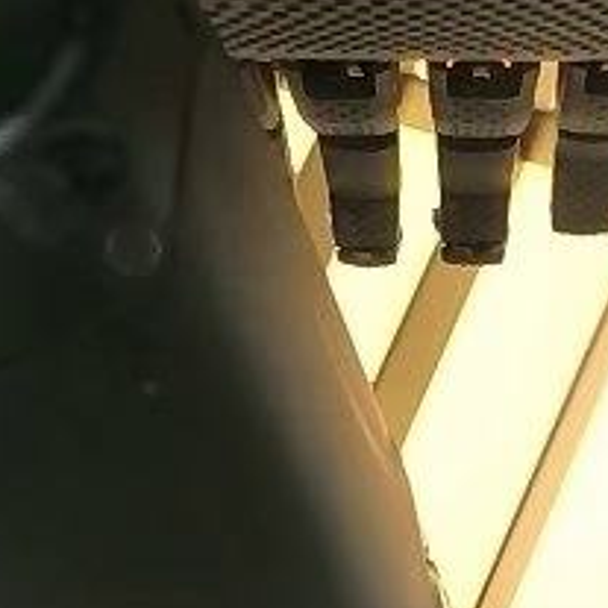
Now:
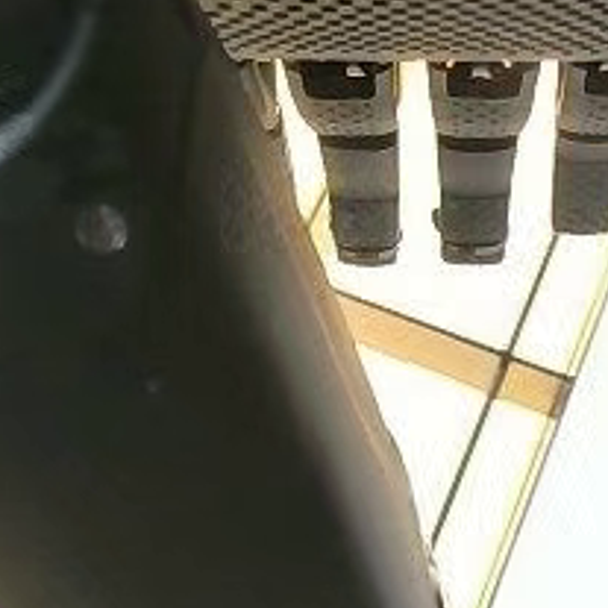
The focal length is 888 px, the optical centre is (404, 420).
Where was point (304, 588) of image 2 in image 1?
on the gripper
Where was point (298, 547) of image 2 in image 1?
on the gripper
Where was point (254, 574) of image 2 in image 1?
on the gripper
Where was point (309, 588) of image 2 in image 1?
on the gripper
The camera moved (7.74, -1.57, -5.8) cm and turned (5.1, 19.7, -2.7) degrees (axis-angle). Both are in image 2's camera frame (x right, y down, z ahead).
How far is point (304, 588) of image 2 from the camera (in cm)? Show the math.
Match in image 1: it moves with the camera, so can't triangulate
Estimated depth: about 6.4 cm
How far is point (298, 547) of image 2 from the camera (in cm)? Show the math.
Match in image 1: it moves with the camera, so can't triangulate
Estimated depth: about 6.2 cm
